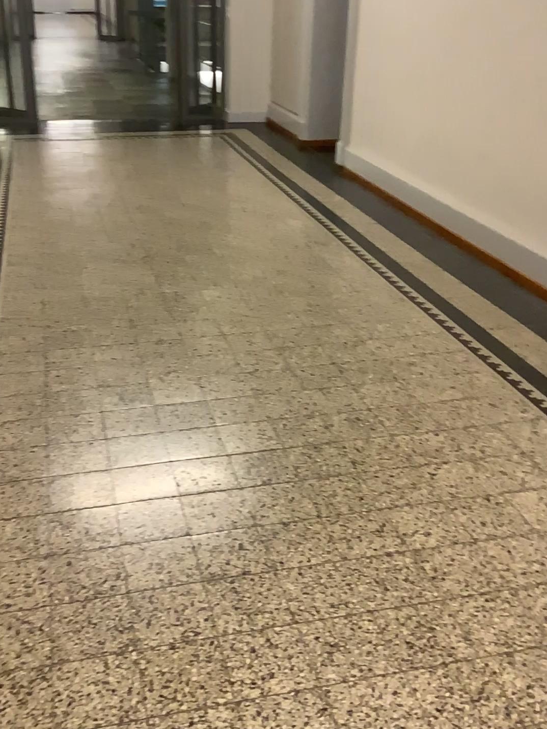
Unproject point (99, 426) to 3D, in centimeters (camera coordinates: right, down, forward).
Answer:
(-63, 22, 290)

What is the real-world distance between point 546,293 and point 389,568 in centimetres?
232

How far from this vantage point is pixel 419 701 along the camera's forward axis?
1860 millimetres

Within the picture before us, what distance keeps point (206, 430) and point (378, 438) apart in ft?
2.01

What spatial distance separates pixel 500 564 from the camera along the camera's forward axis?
2298mm

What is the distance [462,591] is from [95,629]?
957 mm

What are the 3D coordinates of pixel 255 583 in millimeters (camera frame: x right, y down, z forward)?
(-48, 585, 2190)

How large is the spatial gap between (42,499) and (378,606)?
107cm

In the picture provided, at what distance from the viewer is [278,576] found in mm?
2221

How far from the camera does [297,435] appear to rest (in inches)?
114

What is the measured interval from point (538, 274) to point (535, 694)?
268 centimetres

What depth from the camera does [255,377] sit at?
329cm

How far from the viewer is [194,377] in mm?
3276

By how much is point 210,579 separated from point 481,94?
3.41 meters

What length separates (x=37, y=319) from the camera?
376cm

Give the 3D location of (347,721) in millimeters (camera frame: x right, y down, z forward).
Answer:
(160, 776, 1809)

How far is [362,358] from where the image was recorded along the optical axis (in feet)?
11.5

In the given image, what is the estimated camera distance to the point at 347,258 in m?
4.66
